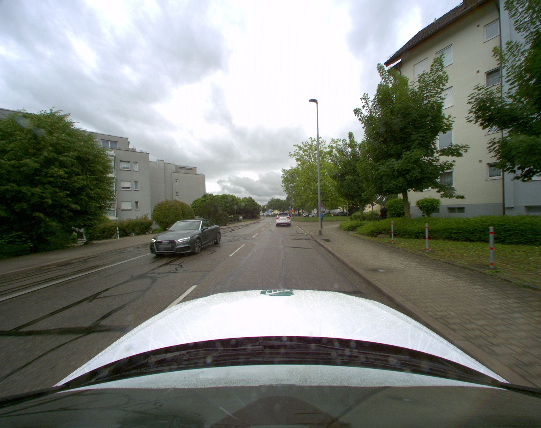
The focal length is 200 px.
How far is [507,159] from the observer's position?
7.15 meters

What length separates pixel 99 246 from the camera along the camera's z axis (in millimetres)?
11605

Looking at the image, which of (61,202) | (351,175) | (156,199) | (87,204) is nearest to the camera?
(61,202)

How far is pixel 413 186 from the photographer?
394 inches

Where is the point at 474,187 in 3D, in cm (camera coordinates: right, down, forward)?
(1292, -163, 1307)

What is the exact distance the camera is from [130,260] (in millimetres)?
7264

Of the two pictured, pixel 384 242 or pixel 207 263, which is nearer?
pixel 207 263

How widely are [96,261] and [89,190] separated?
18.8ft

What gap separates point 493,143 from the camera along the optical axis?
7194 mm

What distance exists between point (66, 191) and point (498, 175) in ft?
80.8

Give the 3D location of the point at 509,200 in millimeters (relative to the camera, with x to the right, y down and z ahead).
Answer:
(13208, -694, 11359)

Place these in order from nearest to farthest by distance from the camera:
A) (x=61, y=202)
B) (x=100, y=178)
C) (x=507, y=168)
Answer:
(x=507, y=168) < (x=61, y=202) < (x=100, y=178)

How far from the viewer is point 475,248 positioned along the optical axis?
6.49 m

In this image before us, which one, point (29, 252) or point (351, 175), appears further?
point (351, 175)

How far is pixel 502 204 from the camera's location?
12.0 metres

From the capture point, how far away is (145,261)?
23.5 ft

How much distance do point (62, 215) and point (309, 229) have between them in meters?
16.8

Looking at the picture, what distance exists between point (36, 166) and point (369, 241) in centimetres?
1539

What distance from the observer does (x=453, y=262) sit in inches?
204

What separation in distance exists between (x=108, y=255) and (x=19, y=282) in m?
3.68

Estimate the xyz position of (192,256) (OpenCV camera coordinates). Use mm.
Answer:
(-3077, 1623, 7590)

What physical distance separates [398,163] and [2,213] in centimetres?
1735
